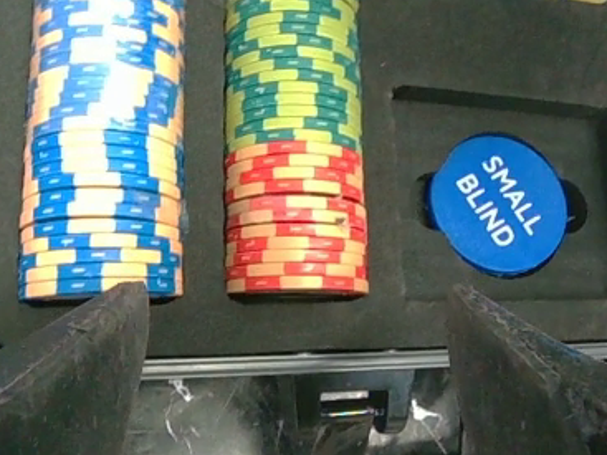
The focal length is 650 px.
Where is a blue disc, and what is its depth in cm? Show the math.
Location: (498, 199)
Opposite edges: (450, 155), (551, 256)
Apparent span = sqrt((551 - 450)**2 + (256 - 155)**2) = 143 px
Real span ~ 4.8 cm
Depth = focal length * real span / apparent span = 650 * 4.8 / 143 = 21.8 cm
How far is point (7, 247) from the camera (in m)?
0.156
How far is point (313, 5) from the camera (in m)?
0.175
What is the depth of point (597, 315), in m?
0.209
